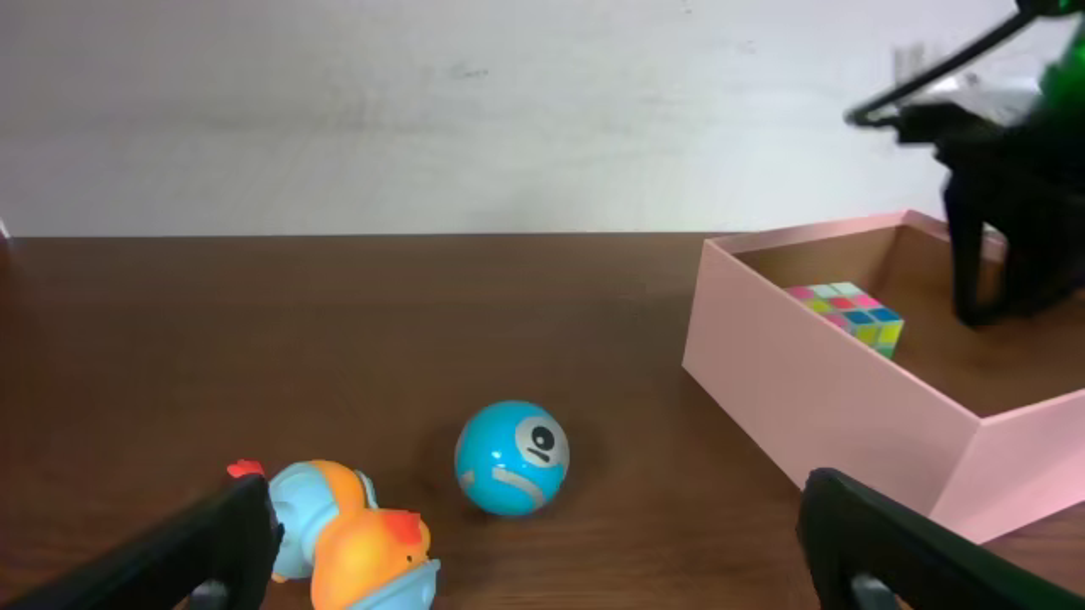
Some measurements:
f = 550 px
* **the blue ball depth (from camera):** 10.3 in
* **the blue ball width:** 2.2 in
